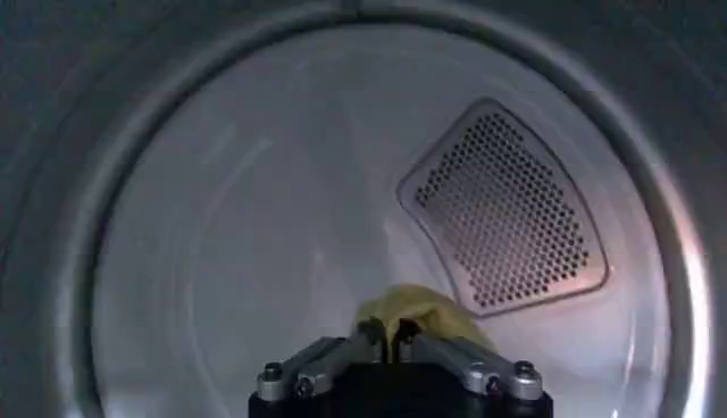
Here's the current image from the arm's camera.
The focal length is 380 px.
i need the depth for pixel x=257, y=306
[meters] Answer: ~0.41 meters
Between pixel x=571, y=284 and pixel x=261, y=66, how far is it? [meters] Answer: ~0.40 meters
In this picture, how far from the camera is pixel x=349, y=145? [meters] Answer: ~0.42 meters
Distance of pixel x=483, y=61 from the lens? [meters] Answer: ~0.41 meters
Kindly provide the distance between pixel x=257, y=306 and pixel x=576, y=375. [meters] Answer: ~0.34 meters
